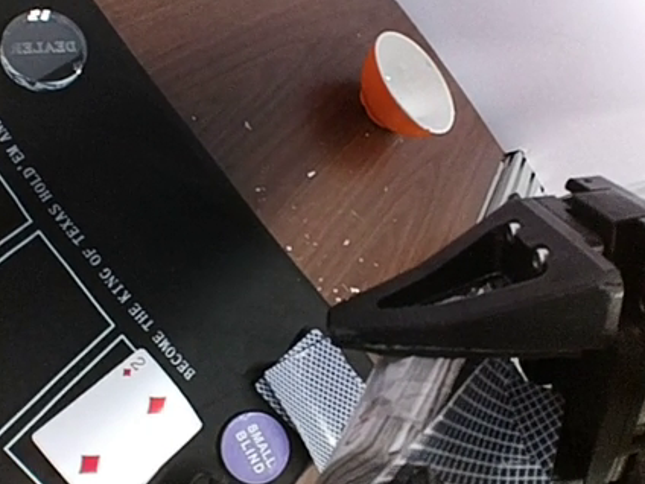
Straight-line distance, the black mat at [163, 235] to the purple small-blind disc at [254, 446]: 5.7 in.
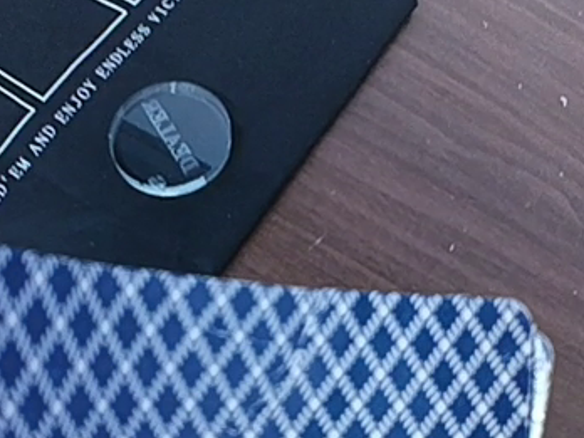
Straight-line distance, the spot at pixel [531, 46] to the black mat at [289, 37]: 6.4 in.
